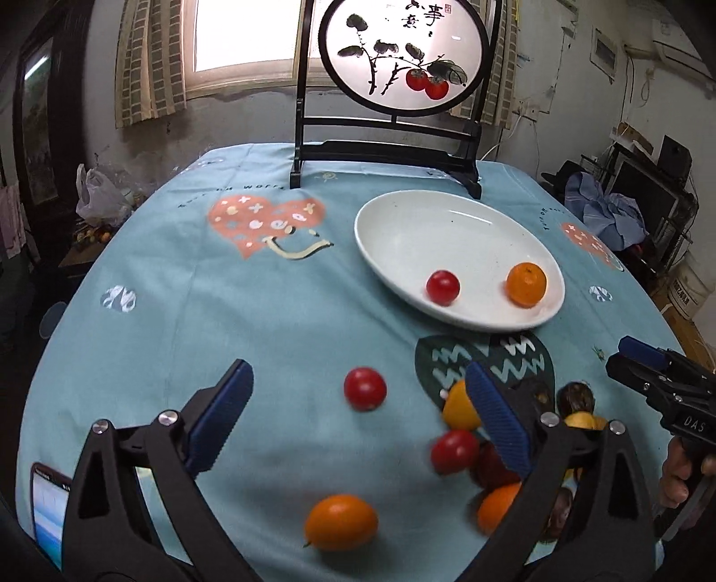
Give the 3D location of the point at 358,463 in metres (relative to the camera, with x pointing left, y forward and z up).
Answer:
(0.000, 0.147, -0.113)

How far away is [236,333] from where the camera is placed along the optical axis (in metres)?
0.206

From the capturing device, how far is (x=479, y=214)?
0.373m

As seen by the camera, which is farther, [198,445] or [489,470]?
[489,470]

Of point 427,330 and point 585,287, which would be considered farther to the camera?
point 585,287

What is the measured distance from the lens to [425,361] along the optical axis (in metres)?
0.208

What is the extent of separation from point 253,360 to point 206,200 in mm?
270

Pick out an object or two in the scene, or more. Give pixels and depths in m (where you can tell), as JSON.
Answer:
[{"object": "black stand", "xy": [385, 156], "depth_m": 0.483}, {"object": "white plate", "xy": [380, 250], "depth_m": 0.301}, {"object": "small orange fruit", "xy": [341, 521]}, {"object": "loose red tomato", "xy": [364, 389], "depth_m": 0.168}, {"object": "phone", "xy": [44, 510]}]

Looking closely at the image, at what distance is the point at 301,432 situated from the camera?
159 millimetres

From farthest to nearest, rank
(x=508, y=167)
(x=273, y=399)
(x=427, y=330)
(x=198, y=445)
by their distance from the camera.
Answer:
(x=508, y=167), (x=427, y=330), (x=273, y=399), (x=198, y=445)

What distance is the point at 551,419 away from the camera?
6.2cm

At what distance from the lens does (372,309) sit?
239 mm

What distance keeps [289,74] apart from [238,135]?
0.326 meters

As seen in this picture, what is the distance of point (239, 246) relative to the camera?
285 mm

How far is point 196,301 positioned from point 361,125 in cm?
40.2

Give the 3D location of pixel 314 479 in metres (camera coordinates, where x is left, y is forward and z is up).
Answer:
(0.027, 0.136, -0.120)

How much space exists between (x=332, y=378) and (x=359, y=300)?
0.080 meters

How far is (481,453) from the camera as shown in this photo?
0.457 ft
